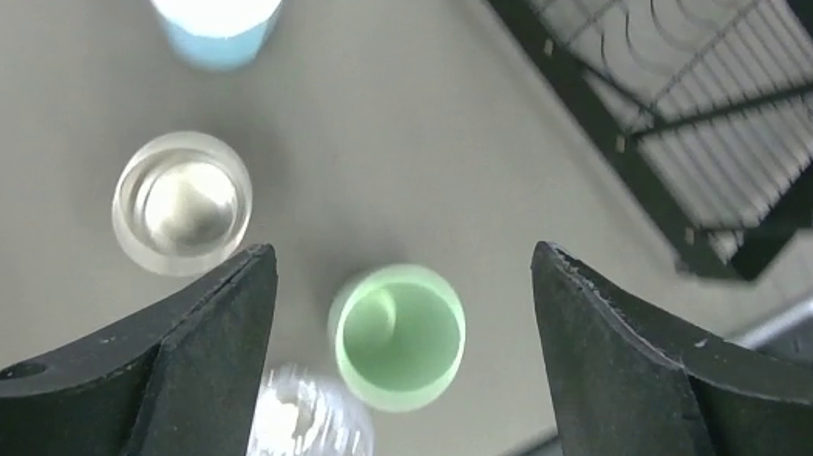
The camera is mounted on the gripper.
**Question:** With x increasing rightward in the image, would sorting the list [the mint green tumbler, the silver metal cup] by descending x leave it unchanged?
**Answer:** yes

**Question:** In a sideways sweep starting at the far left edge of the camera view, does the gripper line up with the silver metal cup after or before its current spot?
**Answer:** before

